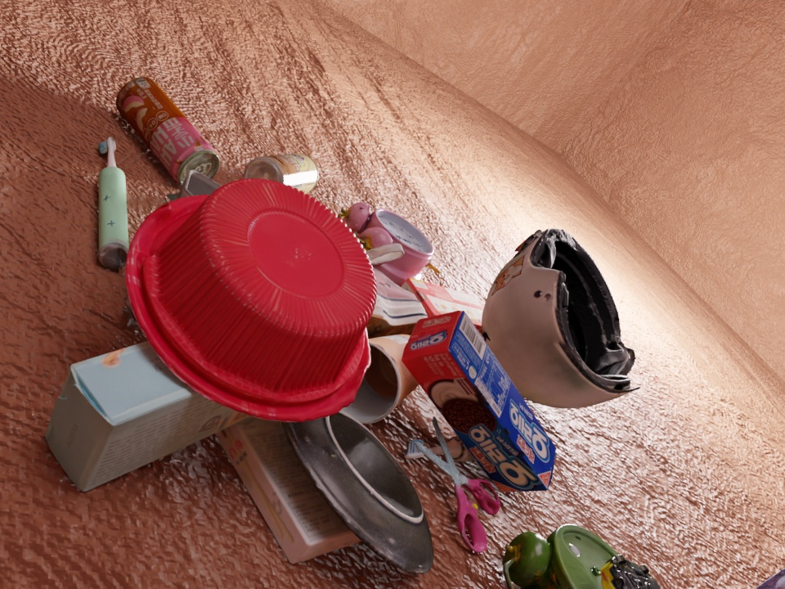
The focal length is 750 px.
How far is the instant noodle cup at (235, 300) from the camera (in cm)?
51.9
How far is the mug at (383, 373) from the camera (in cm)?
74.5
